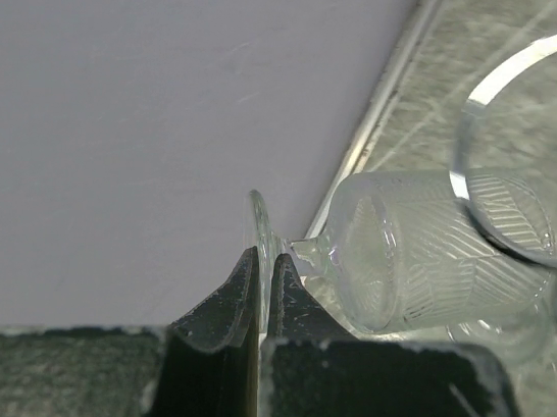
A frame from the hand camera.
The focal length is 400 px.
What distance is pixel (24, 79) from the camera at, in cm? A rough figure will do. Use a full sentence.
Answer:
The z-distance from the camera to pixel (24, 79) is 21 centimetres.
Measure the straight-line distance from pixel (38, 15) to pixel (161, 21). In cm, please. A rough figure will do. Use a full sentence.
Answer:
The distance from pixel (38, 15) to pixel (161, 21) is 7 centimetres.
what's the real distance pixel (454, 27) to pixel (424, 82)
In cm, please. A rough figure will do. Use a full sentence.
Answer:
Pixel (454, 27) and pixel (424, 82) are 7 centimetres apart.
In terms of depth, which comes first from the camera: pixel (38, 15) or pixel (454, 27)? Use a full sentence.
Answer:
Of pixel (38, 15) and pixel (454, 27), the shallower in depth is pixel (38, 15).
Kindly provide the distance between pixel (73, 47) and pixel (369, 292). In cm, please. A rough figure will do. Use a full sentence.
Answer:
The distance from pixel (73, 47) to pixel (369, 292) is 20 centimetres.
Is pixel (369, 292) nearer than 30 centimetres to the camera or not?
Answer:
yes
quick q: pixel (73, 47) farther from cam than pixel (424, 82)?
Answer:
no
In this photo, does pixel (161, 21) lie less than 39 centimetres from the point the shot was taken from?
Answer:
yes
